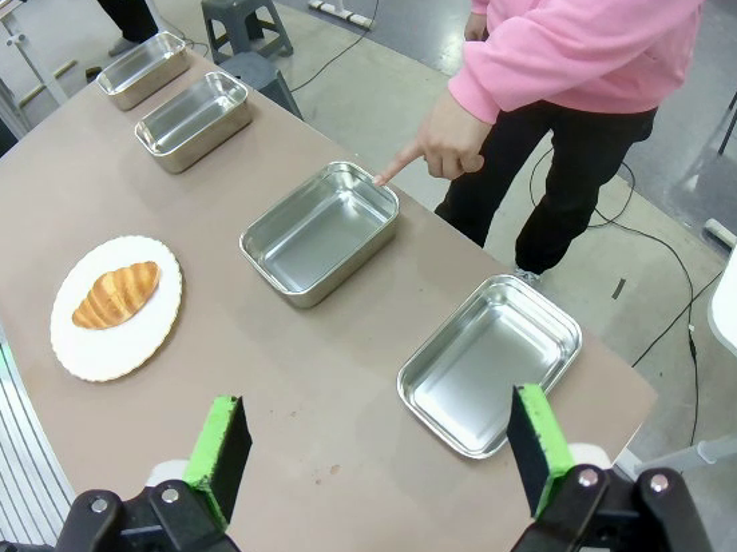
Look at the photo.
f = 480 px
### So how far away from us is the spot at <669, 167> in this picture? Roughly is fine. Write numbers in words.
One hundred seventy-three centimetres

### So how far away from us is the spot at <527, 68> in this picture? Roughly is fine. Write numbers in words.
Forty-seven centimetres

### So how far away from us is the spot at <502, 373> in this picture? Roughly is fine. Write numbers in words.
Fifty-two centimetres

